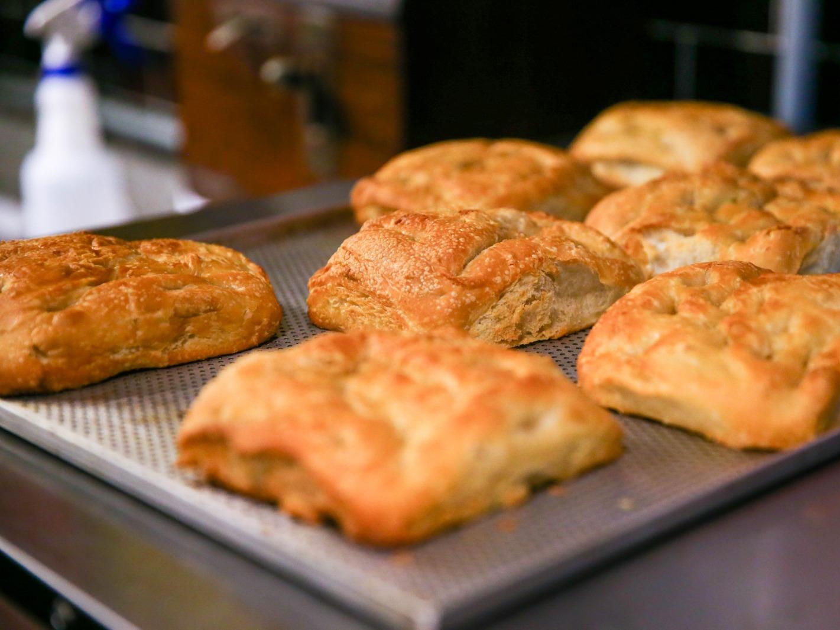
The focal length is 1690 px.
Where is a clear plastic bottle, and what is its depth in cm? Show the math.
Location: (71, 164)
Edge pixels: (64, 73), (75, 228)
Size in the image = √((75 − 64)² + (228 − 73)²) = 155 px
Actual size ≈ 14.5 cm
Depth = focal length × actual size ÷ size in the image = 1690 × 14.5 ÷ 155 = 158.1 cm
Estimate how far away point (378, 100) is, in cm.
169.3
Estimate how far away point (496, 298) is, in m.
1.06
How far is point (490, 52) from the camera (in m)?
1.68
